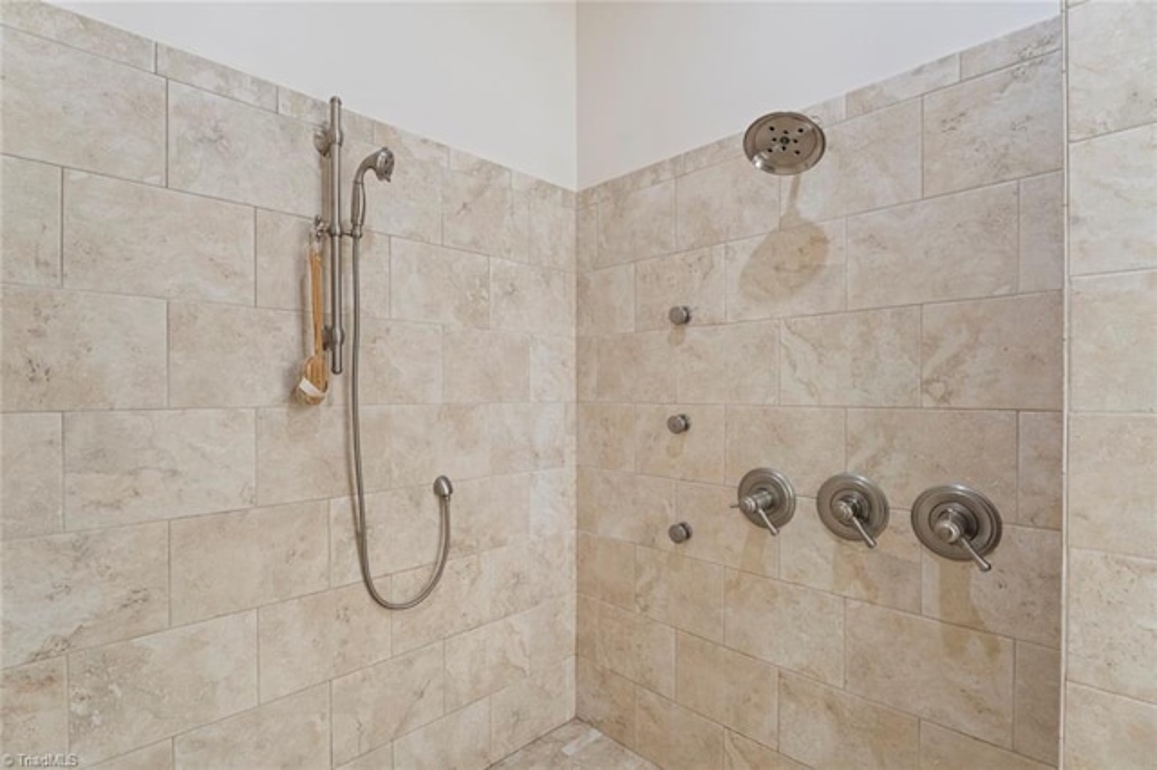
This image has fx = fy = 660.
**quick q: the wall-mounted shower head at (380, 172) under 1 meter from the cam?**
no

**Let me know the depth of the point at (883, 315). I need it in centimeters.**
about 163.3 centimeters

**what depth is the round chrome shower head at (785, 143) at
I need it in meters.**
about 1.655 meters

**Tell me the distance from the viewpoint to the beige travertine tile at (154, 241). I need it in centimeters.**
about 149.2 centimeters

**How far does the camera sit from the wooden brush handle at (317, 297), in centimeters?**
about 167.9 centimeters

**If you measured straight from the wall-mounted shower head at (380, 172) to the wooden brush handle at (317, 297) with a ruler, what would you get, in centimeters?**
about 36.1 centimeters

